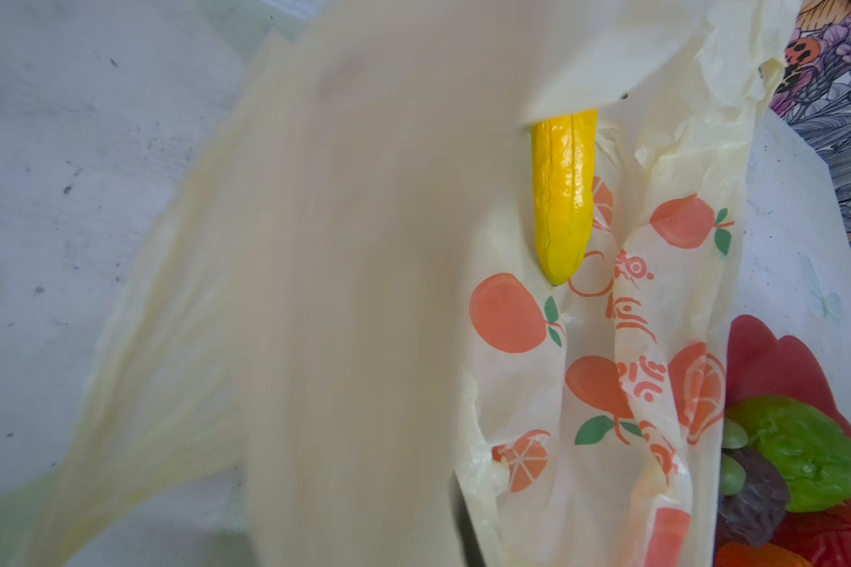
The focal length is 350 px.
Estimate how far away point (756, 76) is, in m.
0.203
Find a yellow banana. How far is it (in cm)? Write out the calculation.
Pixel: (565, 135)
Opposite edges: (534, 195), (592, 198)
Span in pixels = √((592 - 534)² + (198 - 195)²) = 58 px
Physical span ≈ 3.1 cm
Distance = focal length · physical span / span in pixels = 350 · 3.1 / 58 = 18.7 cm
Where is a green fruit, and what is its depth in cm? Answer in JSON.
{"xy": [794, 435], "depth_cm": 22.7}
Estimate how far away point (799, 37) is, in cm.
45.6
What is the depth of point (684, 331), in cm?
19.9
